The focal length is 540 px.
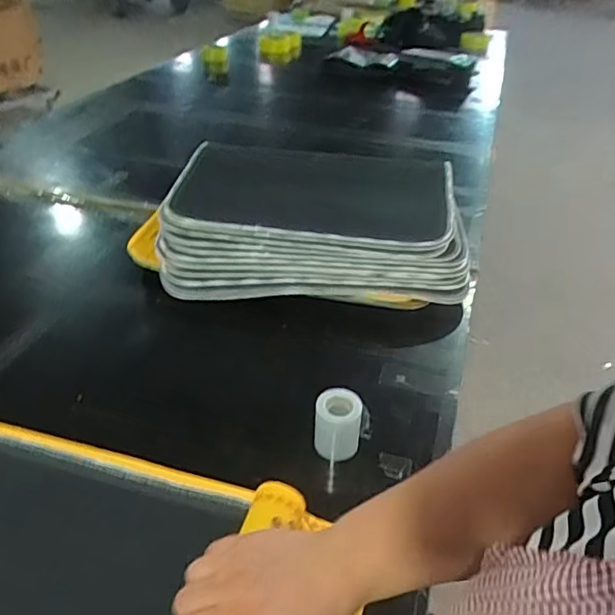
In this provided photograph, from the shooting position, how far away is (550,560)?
247 mm

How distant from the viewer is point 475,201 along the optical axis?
4.025 ft

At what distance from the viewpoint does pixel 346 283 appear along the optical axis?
0.845m

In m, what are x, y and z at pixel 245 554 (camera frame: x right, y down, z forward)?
(-0.046, 0.183, 0.402)

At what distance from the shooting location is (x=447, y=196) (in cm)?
104.4

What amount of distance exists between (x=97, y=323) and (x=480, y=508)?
0.641 meters

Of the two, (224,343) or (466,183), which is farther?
(466,183)

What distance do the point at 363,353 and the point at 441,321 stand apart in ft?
0.476

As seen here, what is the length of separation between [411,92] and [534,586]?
213.6 centimetres

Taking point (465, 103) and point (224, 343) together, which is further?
point (465, 103)

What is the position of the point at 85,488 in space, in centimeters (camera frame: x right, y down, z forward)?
(-21.5, 17.5, 52.7)

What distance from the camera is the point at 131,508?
1.702 feet

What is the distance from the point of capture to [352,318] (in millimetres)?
851

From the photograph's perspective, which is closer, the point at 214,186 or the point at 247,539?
the point at 247,539

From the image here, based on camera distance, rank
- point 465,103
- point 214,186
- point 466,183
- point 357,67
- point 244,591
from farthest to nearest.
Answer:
point 357,67, point 465,103, point 466,183, point 214,186, point 244,591

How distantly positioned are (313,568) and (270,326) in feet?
1.513

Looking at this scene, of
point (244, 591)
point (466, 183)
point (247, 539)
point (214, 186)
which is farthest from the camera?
point (466, 183)

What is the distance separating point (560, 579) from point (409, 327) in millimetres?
624

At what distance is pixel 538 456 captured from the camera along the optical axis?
39.0cm

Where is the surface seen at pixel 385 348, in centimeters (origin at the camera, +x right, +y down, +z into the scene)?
(11.5, 6.0, 80.4)

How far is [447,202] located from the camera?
104.4 centimetres

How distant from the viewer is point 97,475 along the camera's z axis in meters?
0.539

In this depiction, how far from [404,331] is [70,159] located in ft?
3.695
